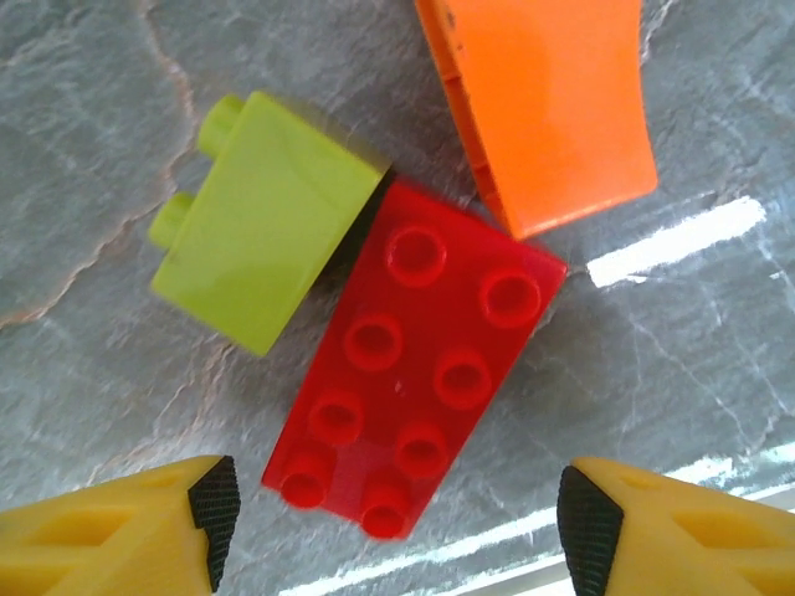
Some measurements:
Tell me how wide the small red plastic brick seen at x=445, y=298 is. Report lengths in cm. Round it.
3 cm
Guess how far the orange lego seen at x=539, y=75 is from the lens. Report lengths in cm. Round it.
6 cm
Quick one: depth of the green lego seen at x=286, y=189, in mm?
63 mm
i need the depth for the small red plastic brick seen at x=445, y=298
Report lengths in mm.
77 mm
